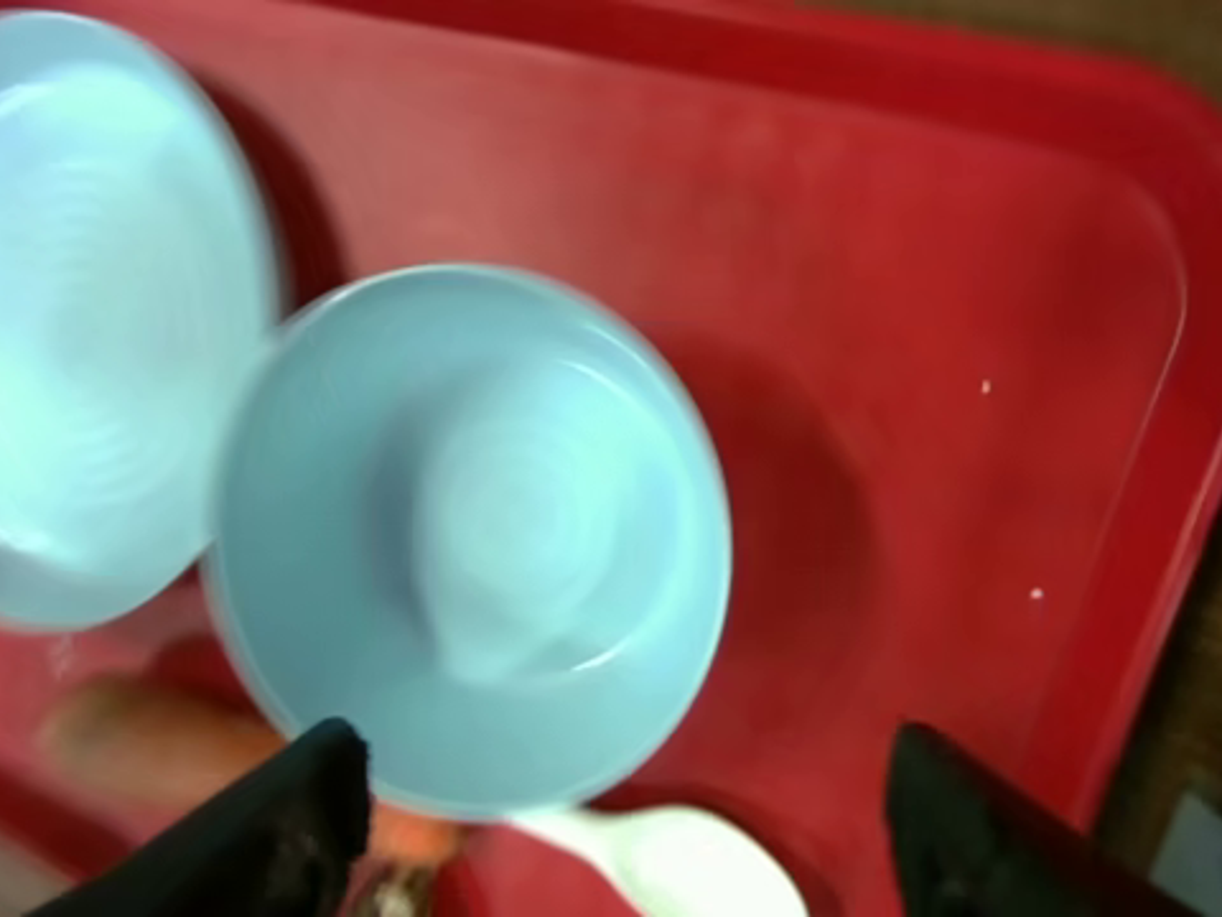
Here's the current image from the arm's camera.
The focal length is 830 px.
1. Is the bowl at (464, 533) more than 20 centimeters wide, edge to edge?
no
